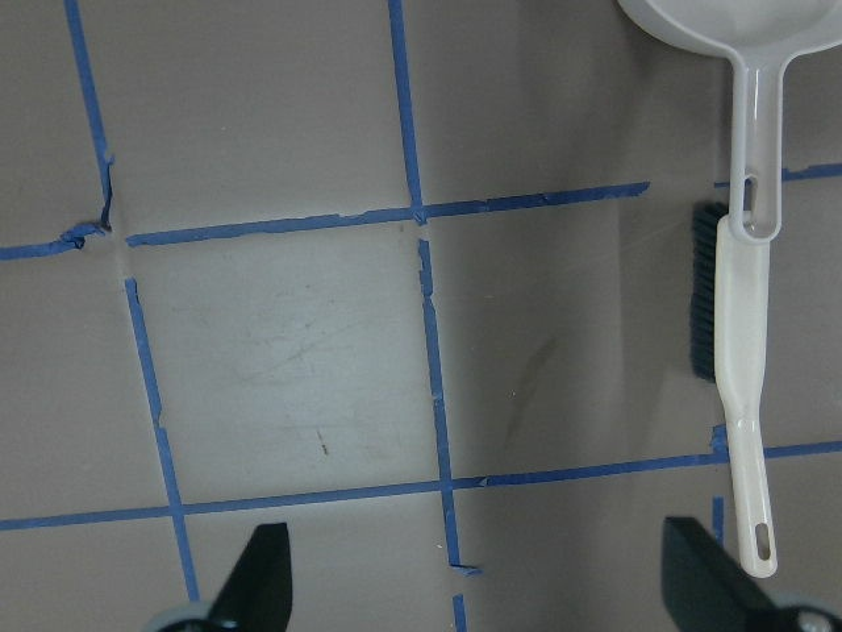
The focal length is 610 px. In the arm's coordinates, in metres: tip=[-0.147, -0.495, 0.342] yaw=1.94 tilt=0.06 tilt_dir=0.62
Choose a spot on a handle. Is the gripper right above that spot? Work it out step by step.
Handle: pixel (758, 82)
Going straight down, the gripper lands at: (436, 316)
Gap right in the image ≈ 0.216 m
Gap up in the image ≈ 0.164 m
Image right, in the arm's axes = (cos(yaw), sin(yaw)) = (cos(1.94), sin(1.94)) = (-0.361, 0.933)
Image up, in the arm's axes = (-sin(yaw), cos(yaw)) = (-0.933, -0.361)
Move = gap right × image right + gap up × image up = 0.216 × (-0.361, 0.933) + 0.164 × (-0.933, -0.361) = (-0.231, 0.142) m
New position = tip + move = (-0.147, -0.495) + (-0.231, 0.142) = (-0.378, -0.353) m
Distance to move = √((-0.231)² + 0.142²) = 0.271 m
Lined up (within 0.02 m)? 0.271 ≥ 0.02, so no
